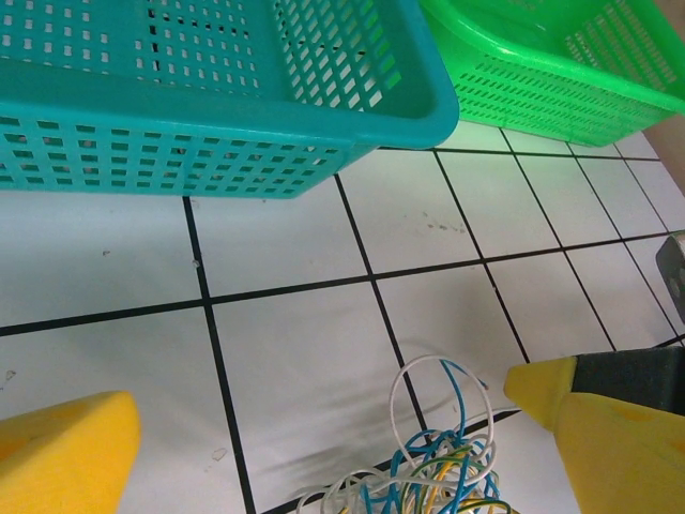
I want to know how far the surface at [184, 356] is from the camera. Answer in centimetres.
19.4 centimetres
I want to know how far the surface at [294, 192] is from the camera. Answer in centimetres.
23.8 centimetres
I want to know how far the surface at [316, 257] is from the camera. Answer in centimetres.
24.9 centimetres
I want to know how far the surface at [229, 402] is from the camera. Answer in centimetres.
19.4 centimetres
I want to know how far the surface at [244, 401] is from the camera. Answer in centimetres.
19.7 centimetres
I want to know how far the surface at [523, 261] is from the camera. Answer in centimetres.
33.0 centimetres
